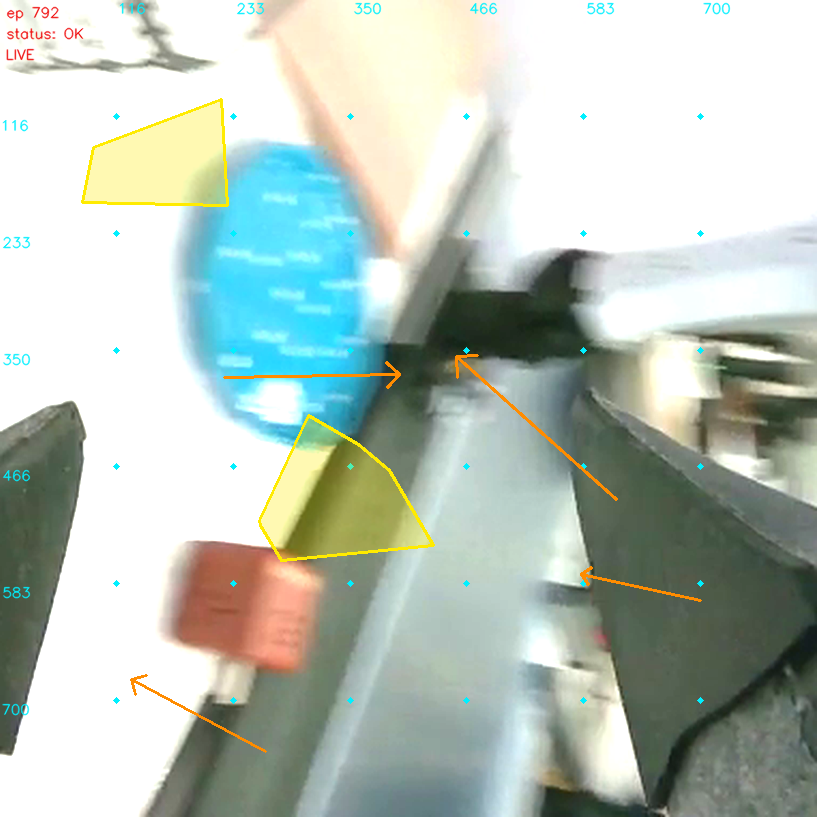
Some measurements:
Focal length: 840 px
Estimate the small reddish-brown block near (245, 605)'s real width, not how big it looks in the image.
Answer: 7.2 cm
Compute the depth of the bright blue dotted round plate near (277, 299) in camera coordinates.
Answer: 53.7 cm
